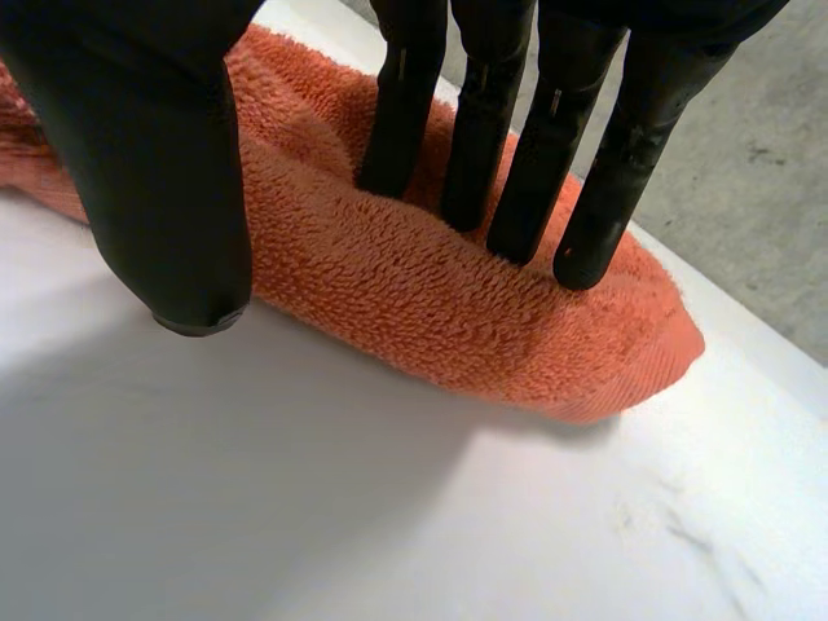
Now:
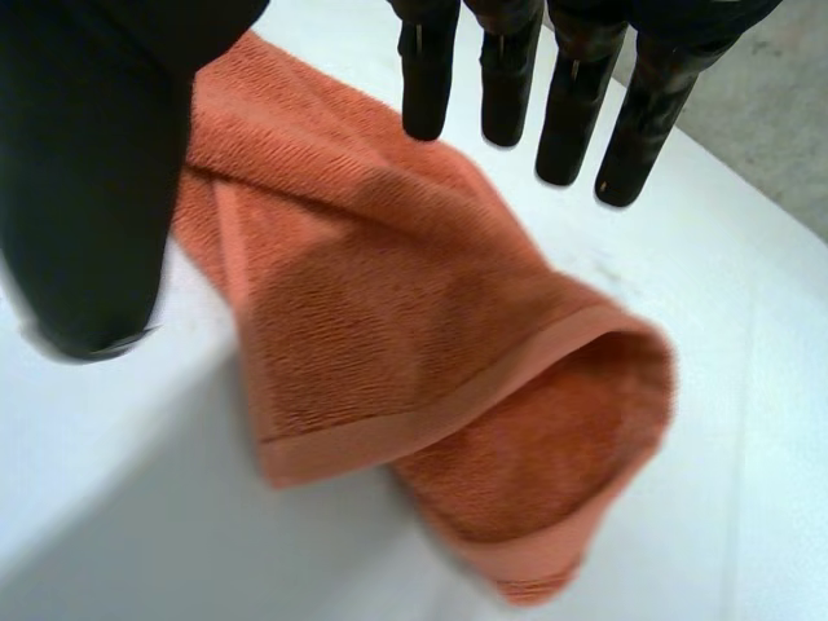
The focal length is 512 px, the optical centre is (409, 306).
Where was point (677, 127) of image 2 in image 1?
[661, 243]
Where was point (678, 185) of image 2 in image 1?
[697, 323]
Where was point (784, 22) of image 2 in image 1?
[786, 127]
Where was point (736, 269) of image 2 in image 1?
[819, 462]
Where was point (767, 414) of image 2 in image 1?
out of view
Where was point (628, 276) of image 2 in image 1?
[715, 528]
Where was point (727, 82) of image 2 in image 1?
[721, 192]
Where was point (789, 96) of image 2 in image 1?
[797, 212]
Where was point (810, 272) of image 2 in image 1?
out of view
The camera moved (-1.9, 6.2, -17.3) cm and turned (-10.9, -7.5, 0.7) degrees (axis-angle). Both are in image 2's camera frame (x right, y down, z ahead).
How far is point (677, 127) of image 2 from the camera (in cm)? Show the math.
In image 1: (661, 243)
Lens distortion: small
With the camera's turn undone = (661, 243) rotated by (10.9, 7.5, -0.7) degrees = (764, 127)
Parallax in x = 764 − 677 = 87 px
Pixels from centre = 764 − 409 = 355 px
Depth = (focal length × move right − pixels from centre × move ahead) ÷ parallax = (512 × (-1.9) − 355 × (-17.3)) ÷ 87 = (-972.8 − (-6141.5)) ÷ 87 = 5168.7 ÷ 87 = 59.4 cm
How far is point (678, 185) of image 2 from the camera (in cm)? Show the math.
In image 1: (697, 323)
Lens distortion: small
With the camera's turn undone = (697, 323) rotated by (10.9, 7.5, -0.7) degrees = (797, 218)
Parallax in x = 797 − 678 = 119 px
Pixels from centre = 797 − 409 = 388 px
Depth = (focal length × move right − pixels from centre × move ahead) ÷ parallax = (512 × (-1.9) − 388 × (-17.3)) ÷ 119 = (-972.8 − (-6712.4)) ÷ 119 = 5739.6 ÷ 119 = 48.2 cm
